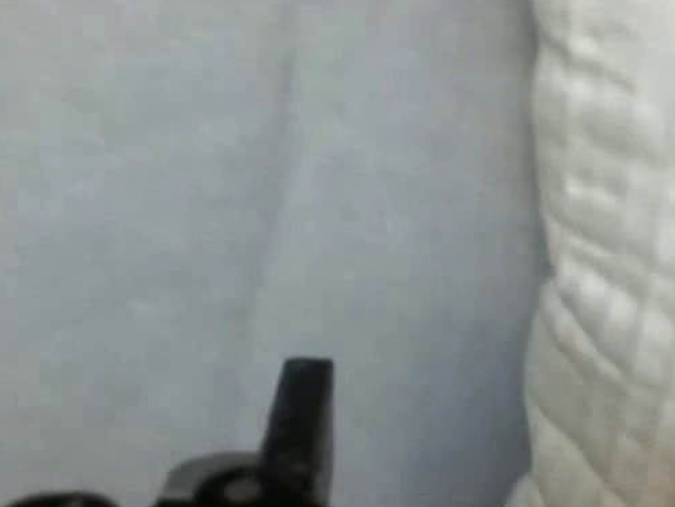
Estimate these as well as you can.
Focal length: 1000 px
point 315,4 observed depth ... 13.9 inches
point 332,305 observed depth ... 16.7 inches
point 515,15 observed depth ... 13.8 inches
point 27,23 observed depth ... 14.5 inches
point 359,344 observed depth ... 17.1 inches
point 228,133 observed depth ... 15.1 inches
